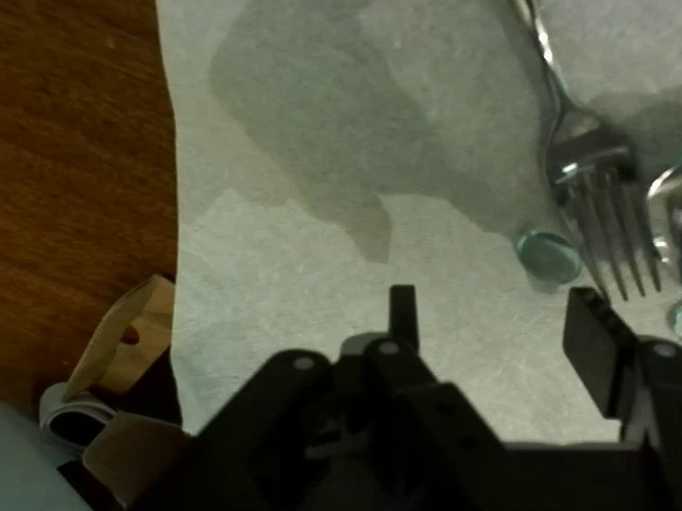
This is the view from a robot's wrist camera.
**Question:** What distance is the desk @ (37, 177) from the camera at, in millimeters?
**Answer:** Looks like 230 mm.

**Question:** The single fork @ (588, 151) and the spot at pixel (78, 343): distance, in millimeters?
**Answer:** Straight line: 238 mm.

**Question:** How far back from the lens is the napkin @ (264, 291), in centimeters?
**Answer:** Looks like 21.6 cm.

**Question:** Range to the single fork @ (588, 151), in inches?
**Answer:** About 6.1 in.

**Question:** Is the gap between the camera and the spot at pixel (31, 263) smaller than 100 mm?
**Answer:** No.

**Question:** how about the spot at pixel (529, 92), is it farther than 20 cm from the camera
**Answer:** No.

